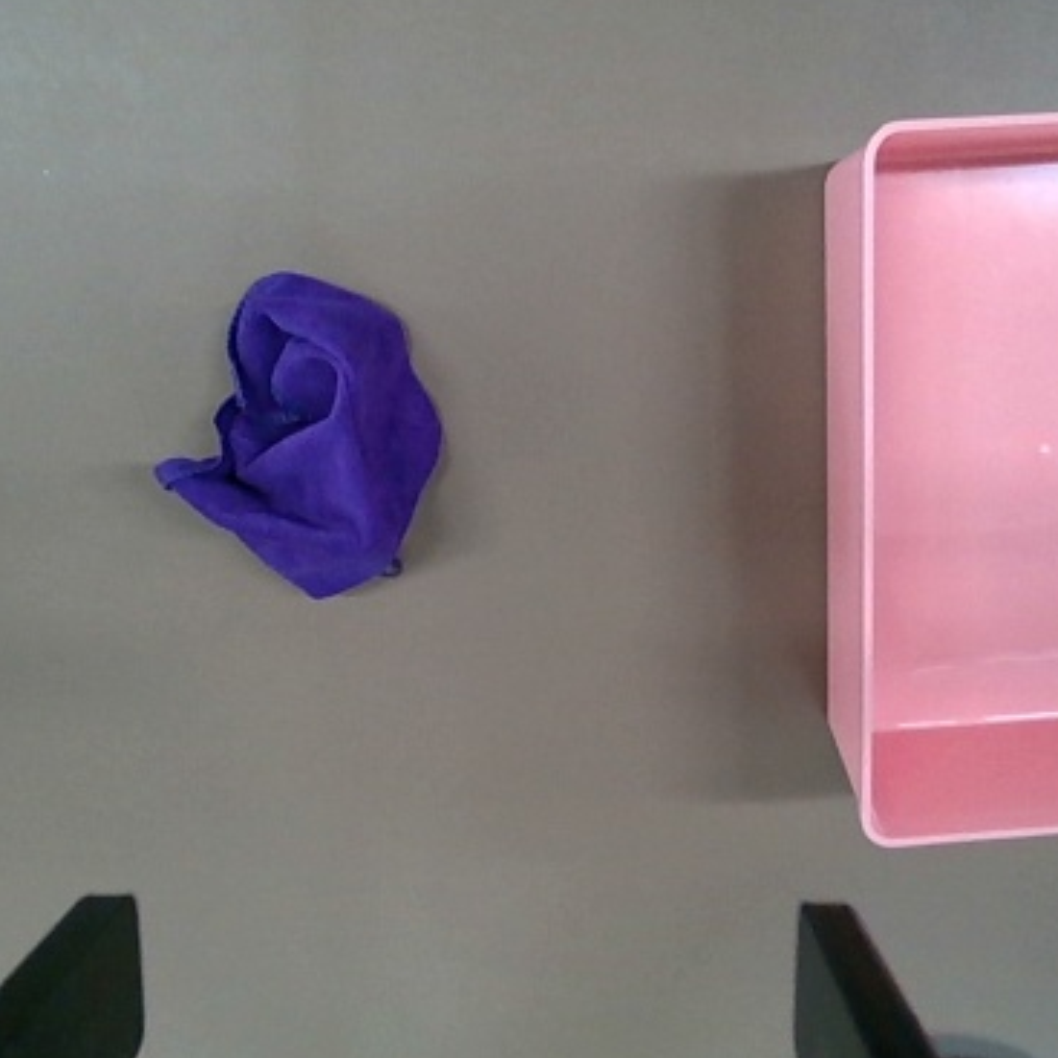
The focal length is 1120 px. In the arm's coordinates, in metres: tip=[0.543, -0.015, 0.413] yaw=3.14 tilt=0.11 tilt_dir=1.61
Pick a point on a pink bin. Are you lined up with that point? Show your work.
Pink bin: pixel (848, 485)
Spot straight below the gripper: (520, 457)
Error right in the picture ≈ 0.151 m
Error up in the picture ≈ -0.007 m
Picture right, in the arm's axes = (cos(yaw), sin(yaw)) = (cos(3.14), sin(3.14)) = (-1.000, 0.002)
Picture up, in the arm's axes = (-sin(yaw), cos(yaw)) = (-0.002, -1.000)
Move = error right × picture right + error up × picture up = 0.151 × (-1.000, 0.002) + (-0.007) × (-0.002, -1.000) = (-0.151, 0.007) m
Target = tip + move = (0.543, -0.015) + (-0.151, 0.007) = (0.392, -0.008) m
Distance to move = √((-0.151)² + 0.007²) = 0.151 m
Lined up (within 0.02 m)? 0.151 ≥ 0.02, so no
